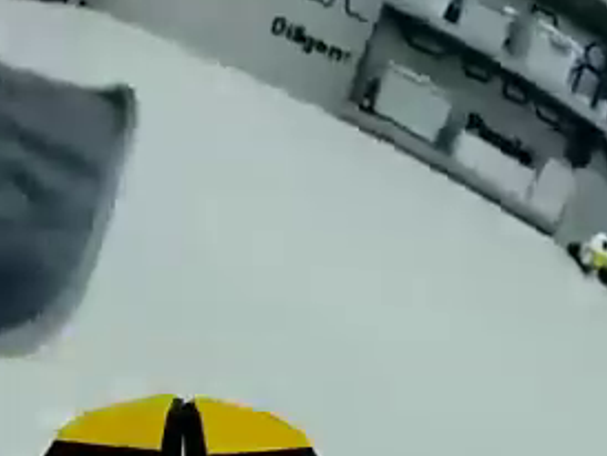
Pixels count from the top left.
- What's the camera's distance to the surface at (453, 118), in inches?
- The surface at (453, 118) sits about 107.0 inches away.
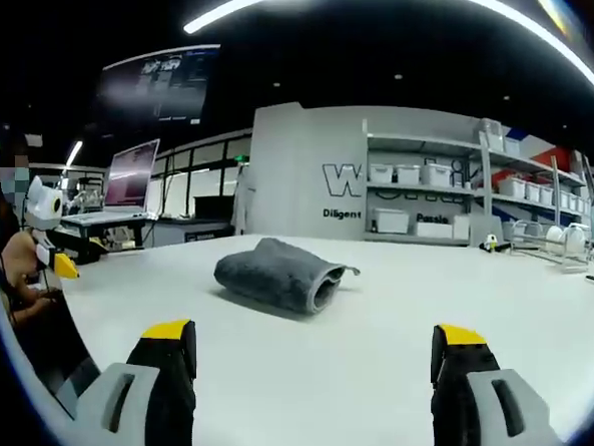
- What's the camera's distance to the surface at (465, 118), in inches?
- The surface at (465, 118) sits about 89.7 inches away.
